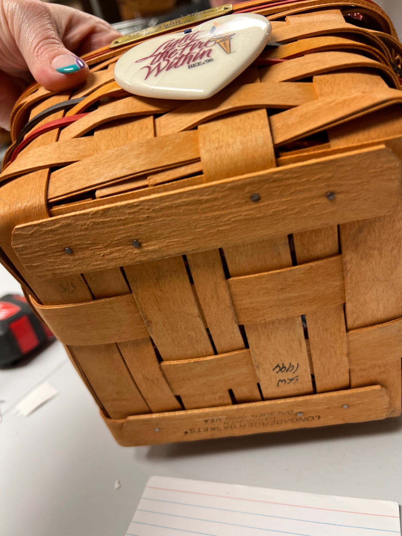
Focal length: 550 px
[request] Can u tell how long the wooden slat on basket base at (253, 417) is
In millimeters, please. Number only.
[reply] 115
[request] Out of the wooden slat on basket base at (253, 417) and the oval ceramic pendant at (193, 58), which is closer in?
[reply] oval ceramic pendant
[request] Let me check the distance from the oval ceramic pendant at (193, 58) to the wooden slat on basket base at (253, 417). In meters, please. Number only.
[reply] 0.143
